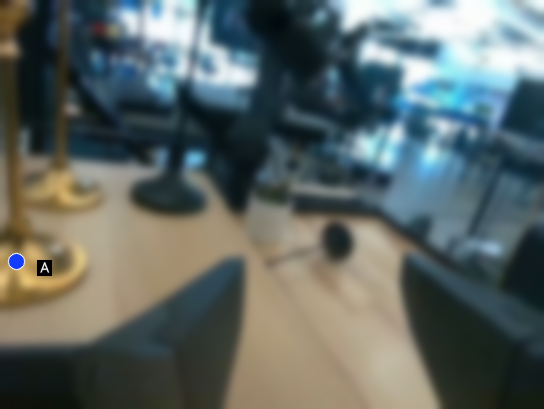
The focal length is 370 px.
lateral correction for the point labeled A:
16 cm to the left
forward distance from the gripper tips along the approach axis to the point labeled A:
8 cm
